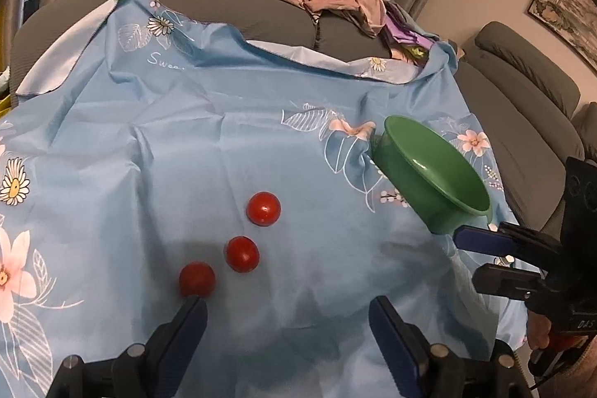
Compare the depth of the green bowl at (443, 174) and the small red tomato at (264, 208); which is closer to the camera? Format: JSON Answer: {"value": "small red tomato"}
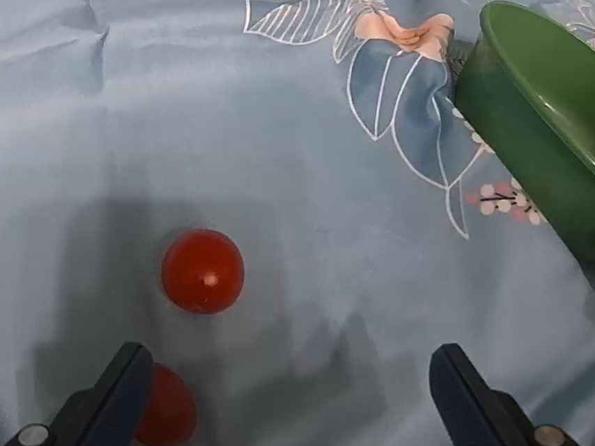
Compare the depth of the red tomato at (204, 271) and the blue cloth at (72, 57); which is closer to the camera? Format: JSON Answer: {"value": "red tomato"}
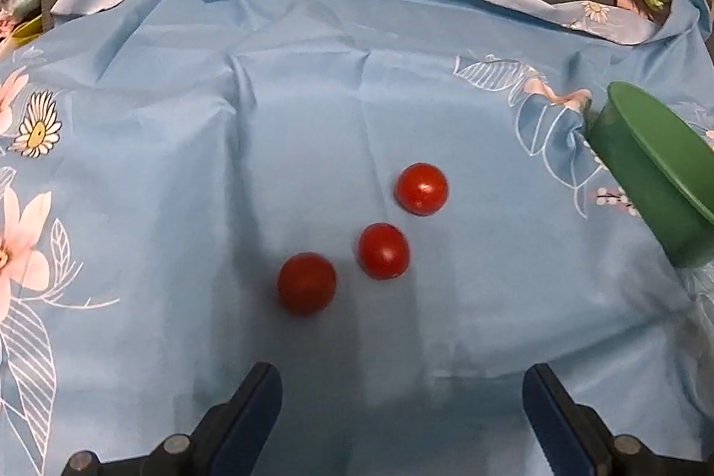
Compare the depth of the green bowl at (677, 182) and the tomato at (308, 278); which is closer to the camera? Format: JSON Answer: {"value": "tomato"}
